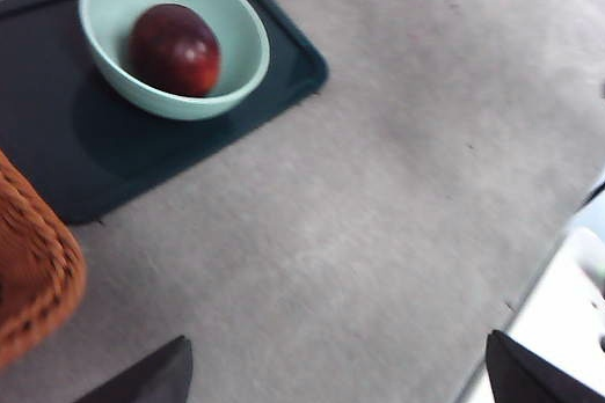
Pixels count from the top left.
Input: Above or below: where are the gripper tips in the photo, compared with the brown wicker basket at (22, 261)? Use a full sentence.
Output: In the photo, the gripper tips are below the brown wicker basket at (22, 261).
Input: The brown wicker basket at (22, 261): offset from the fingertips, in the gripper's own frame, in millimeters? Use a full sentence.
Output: You'd move 161 mm to the left, 41 mm down and 138 mm forward.
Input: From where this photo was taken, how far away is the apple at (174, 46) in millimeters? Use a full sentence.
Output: The apple at (174, 46) lies at roughly 350 mm from the camera.
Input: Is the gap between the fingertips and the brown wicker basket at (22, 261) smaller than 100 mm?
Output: nope
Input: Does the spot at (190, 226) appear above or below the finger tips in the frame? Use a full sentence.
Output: In the frame, the spot at (190, 226) is above the finger tips.
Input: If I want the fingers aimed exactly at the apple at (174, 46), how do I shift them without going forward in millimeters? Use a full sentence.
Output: For the TCP to aim directly at the apple at (174, 46), the required in-plane correction is 112 mm to the left and 57 mm up.
